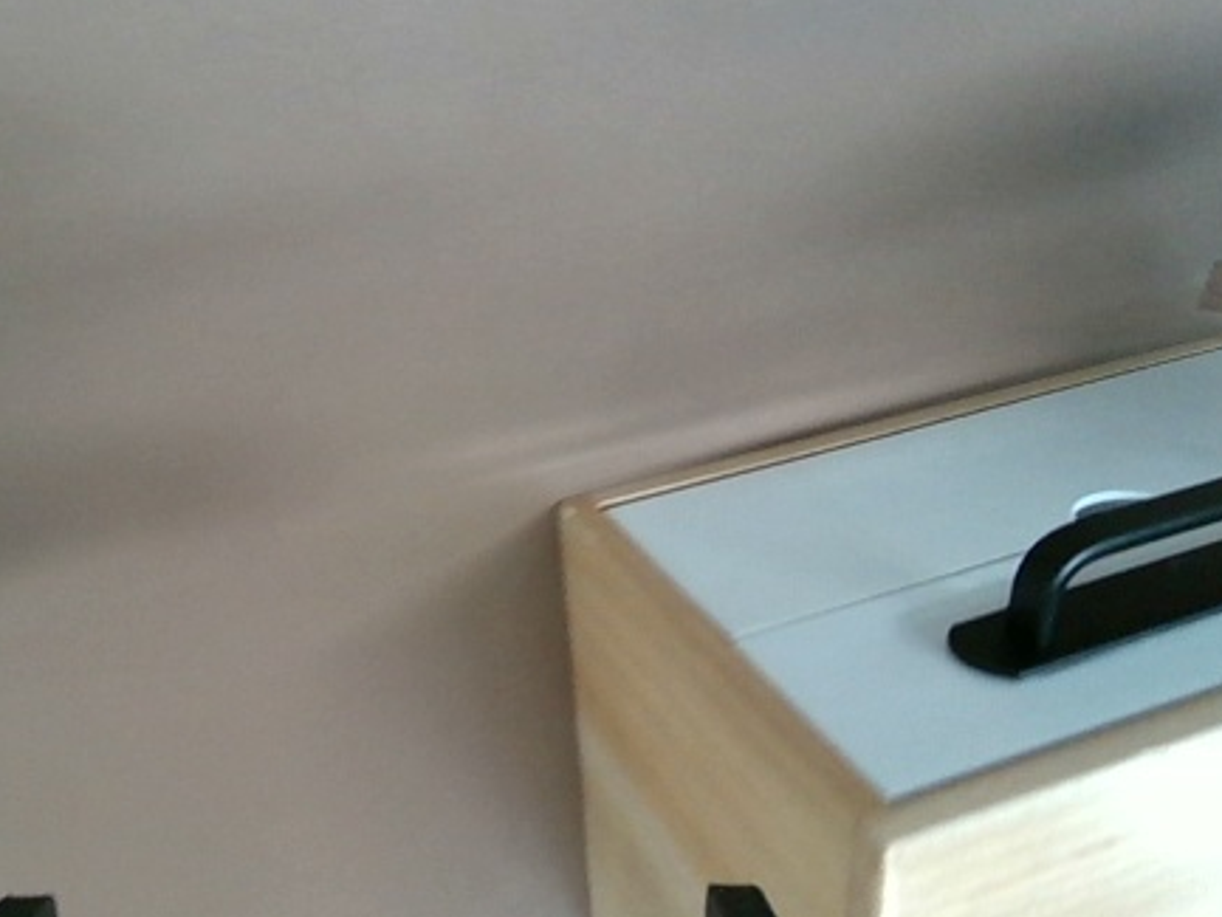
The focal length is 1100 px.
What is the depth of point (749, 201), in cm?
39.9
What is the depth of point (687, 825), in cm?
37.2
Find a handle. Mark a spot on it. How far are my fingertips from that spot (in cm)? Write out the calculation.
Where the fingertips would meet: pixel (388, 911), depth ≈ 16.4 cm
Handle: pixel (1054, 619), depth ≈ 30.4 cm
Forward = object depth - fingertip depth = 30.4 - 16.4 = 14.0 cm
Right of the fingertips ≈ 17.7 cm
Down from the fingertips ≈ -2.8 cm
Straight-line distance = sqrt(forward^2 + right^2 + down^2) = sqrt(14.0^2 + 17.7^2 + (-2.8)^2) = 22.7 cm
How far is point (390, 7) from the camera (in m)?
0.336
